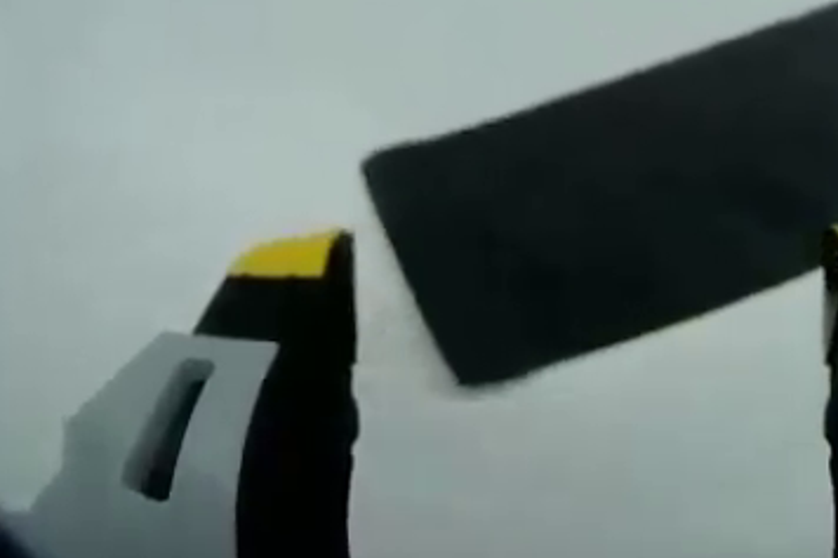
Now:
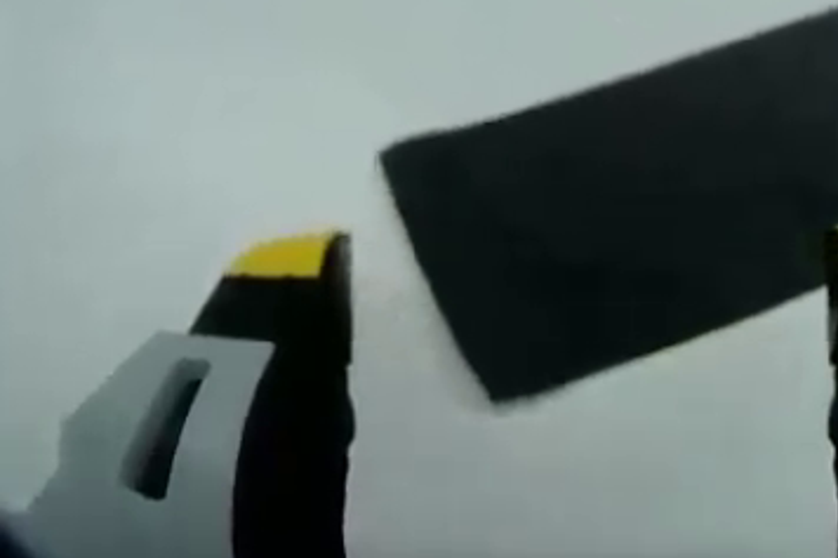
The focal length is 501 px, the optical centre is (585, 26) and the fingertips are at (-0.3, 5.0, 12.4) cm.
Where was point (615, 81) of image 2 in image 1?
[592, 87]
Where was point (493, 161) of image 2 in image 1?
[471, 168]
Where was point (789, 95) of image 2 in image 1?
[761, 98]
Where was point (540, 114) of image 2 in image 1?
[518, 121]
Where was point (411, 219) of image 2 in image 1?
[392, 226]
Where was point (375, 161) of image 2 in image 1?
[357, 170]
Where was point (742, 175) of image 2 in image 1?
[717, 176]
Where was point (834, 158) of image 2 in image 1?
[806, 159]
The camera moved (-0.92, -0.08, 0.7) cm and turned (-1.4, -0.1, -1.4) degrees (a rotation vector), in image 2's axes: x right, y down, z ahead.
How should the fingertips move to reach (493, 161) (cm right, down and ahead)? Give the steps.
Match in image 1: (471, 168)
Lens distortion: small
Corrected for the turn = (471, 168) rotated by (1.4, 0.1, 1.4) degrees = (469, 152)
Parallax in x = 469 − 493 = -24 px
Pixels from centre = 469 − 585 = -116 px
Depth = (focal length × move right − pixels from centre × move ahead) / parallax = (501 × (-0.92) − (-116) × 0.7) / (-24) = (-460.92 − (-81.2)) / (-24) = -379.72 / (-24) = 15.8 cm
Right of the camera ≈ -3.0 cm
Down from the camera ≈ 4.4 cm
From the fingertips = (right, down, depth) − fingertips = (-3.0, 4.4, 15.8) − (-0.3, 5.0, 12.4) = (-2.7, -0.6, 3.4) cm
Between the fingers? no
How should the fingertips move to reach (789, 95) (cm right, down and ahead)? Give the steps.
Match in image 1: (761, 98)
Lens distortion: too large to triangulate
Depth by eye ≈ 19.6 cm
Right of the camera ≈ 8.6 cm
Down from the camera ≈ 2.9 cm
From the fingertips = (right, down, depth) − fingertips = (8.6, 2.9, 19.6) − (-0.3, 5.0, 12.4) = (8.9, -2.1, 7.2) cm
Between the fingers? no
